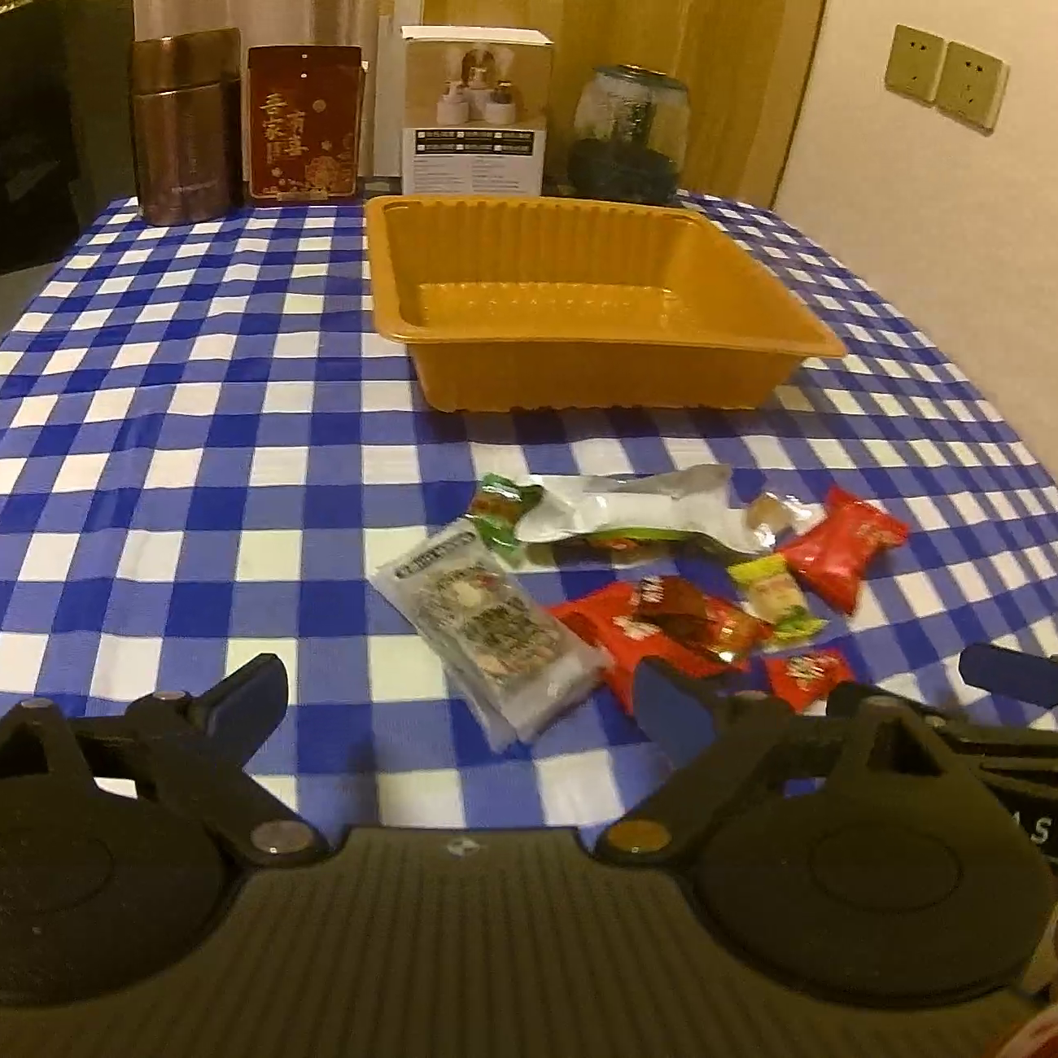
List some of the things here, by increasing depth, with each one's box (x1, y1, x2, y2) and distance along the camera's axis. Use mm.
white snack packet: [371, 519, 606, 751], 206 mm
red candy wrapper: [764, 649, 855, 712], 211 mm
red candy wrapper: [551, 582, 726, 715], 216 mm
yellow candy packet: [728, 554, 826, 645], 245 mm
red candy wrapper: [779, 487, 909, 614], 249 mm
clear plastic food packet: [745, 492, 825, 551], 279 mm
brown metal canister: [130, 28, 243, 225], 413 mm
orange plastic tray: [366, 196, 846, 411], 423 mm
white cardboard box: [401, 26, 552, 195], 453 mm
glass jar: [568, 65, 689, 204], 500 mm

